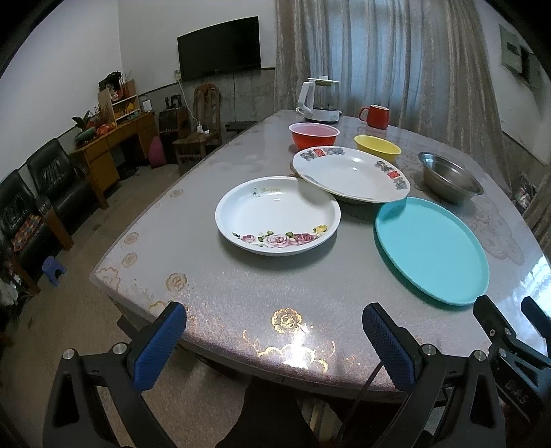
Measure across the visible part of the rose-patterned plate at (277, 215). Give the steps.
Actual span ≈ 15.0 cm
Opposite edges: (214, 216), (340, 216)
Apparent span = 340 − 214 = 126 px
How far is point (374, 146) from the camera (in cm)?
45.0
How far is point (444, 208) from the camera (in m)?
0.30
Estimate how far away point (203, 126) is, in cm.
204.8
